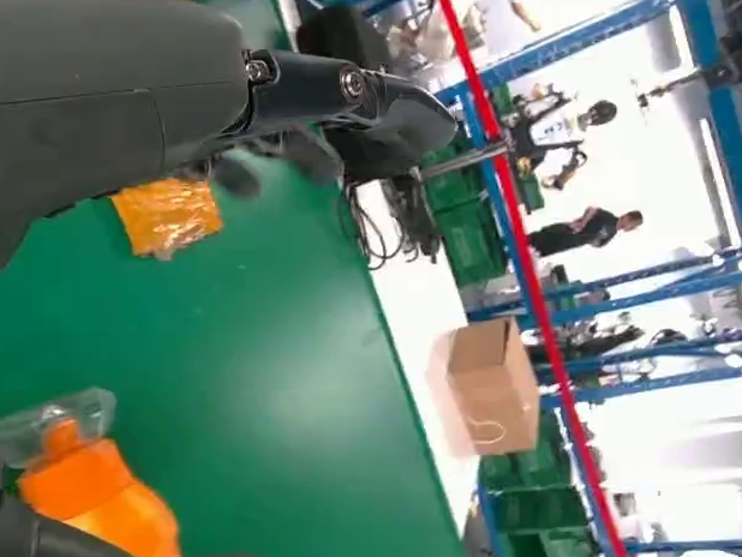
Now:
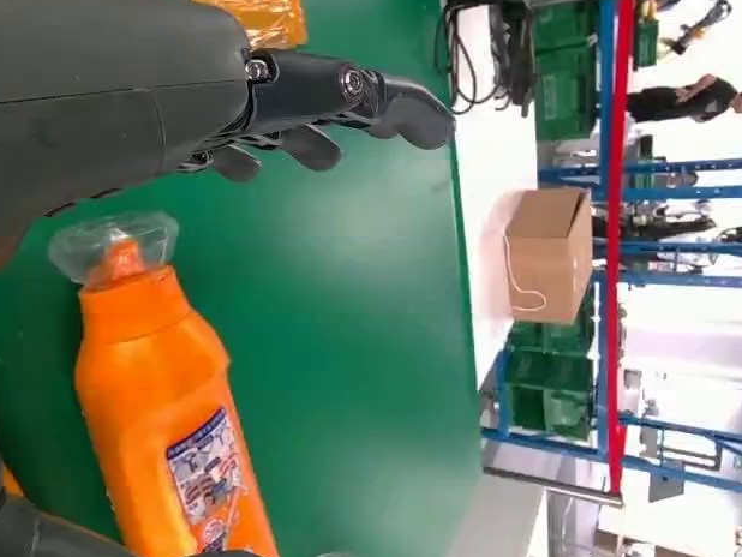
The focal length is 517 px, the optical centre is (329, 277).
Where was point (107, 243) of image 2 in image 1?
[45, 423]
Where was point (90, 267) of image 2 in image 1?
[30, 452]
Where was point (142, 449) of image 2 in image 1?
out of view
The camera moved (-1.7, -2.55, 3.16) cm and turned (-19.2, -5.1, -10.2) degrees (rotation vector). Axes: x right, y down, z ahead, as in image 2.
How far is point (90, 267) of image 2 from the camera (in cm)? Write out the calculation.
Match in image 1: (30, 452)
Lens distortion: small
With the camera's turn undone = (30, 452) rotated by (19.2, 5.1, 10.2) degrees = (89, 223)
Parallax in y = 223 - 267 = -44 px
Pixels from centre = 223 - 277 = -54 px
Depth = (focal length · move down - pixels from centre · move ahead) / parallax = (517 · (-2.55) - (-54) · 3.16) / (-44) = (-1318.35 - (-170.64)) / (-44) = -1147.71 / (-44) = 26.1 cm
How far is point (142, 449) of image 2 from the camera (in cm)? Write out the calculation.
Match in image 1: out of view, so can't triangulate
Depth ≈ 26.4 cm
